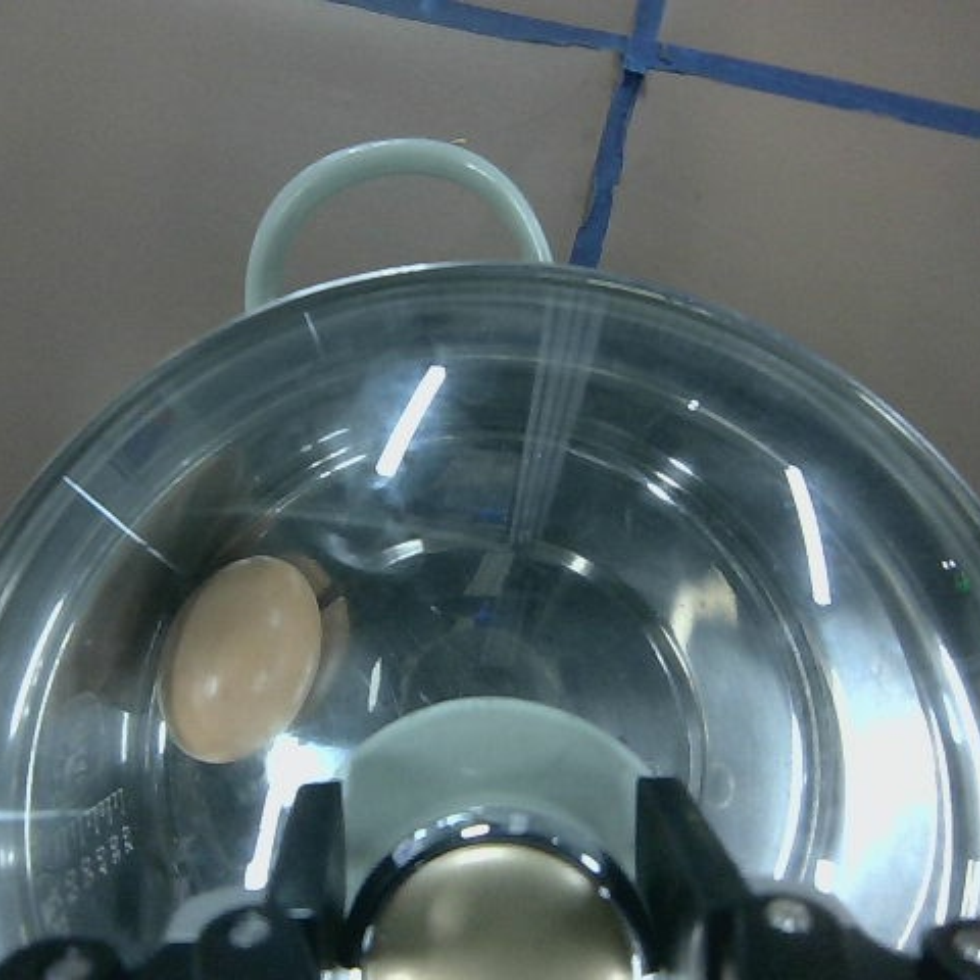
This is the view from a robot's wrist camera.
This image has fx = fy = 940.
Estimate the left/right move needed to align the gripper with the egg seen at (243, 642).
0.059 m to the left.
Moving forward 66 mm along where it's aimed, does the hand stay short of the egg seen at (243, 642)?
Yes.
